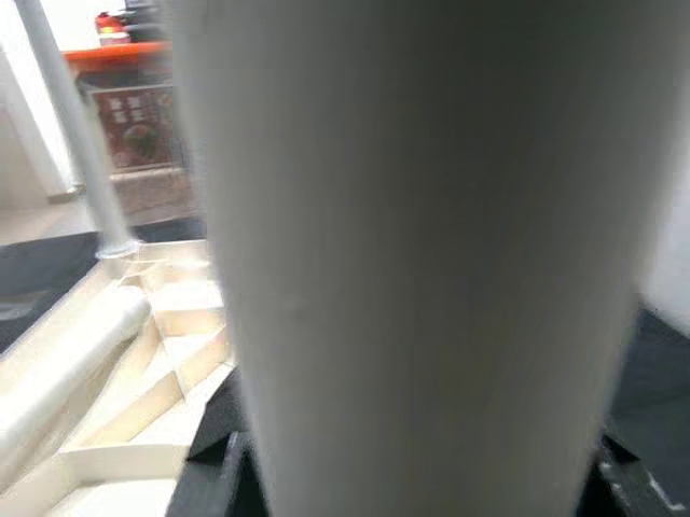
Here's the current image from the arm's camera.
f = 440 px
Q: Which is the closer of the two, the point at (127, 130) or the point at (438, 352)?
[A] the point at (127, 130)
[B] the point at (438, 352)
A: B
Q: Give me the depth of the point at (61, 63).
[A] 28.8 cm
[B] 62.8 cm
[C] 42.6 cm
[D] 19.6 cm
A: C
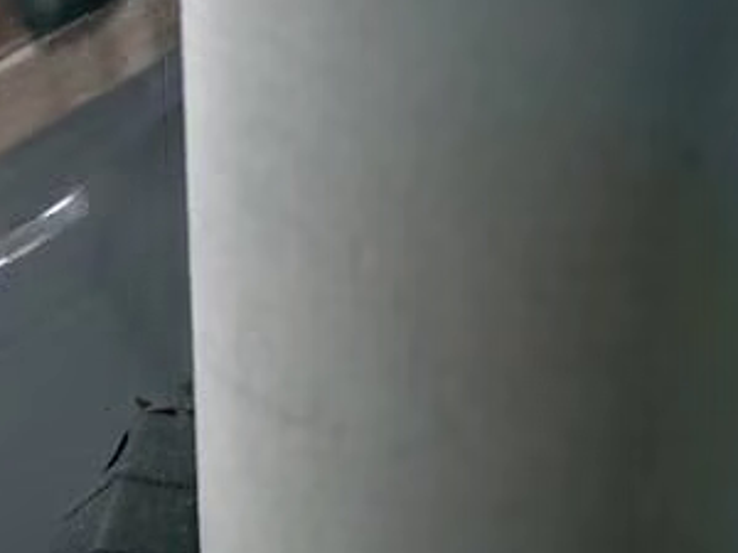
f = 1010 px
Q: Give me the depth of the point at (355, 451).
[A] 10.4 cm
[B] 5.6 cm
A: B
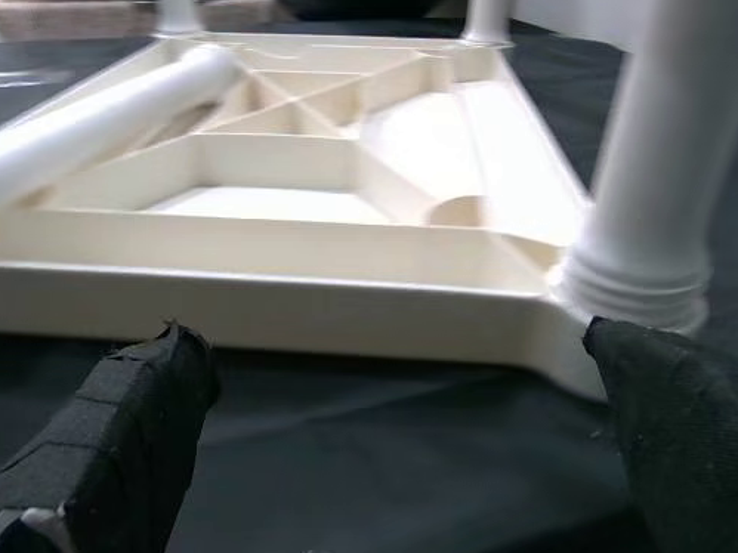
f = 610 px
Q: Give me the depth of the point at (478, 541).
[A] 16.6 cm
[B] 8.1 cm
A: A
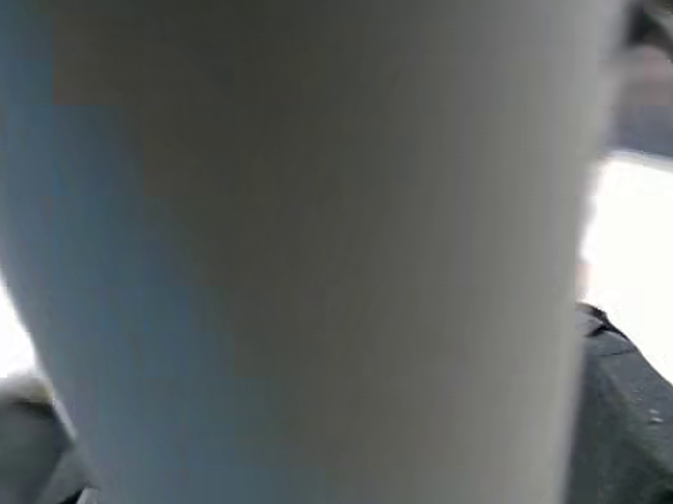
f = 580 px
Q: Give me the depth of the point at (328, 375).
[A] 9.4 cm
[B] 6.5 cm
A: B
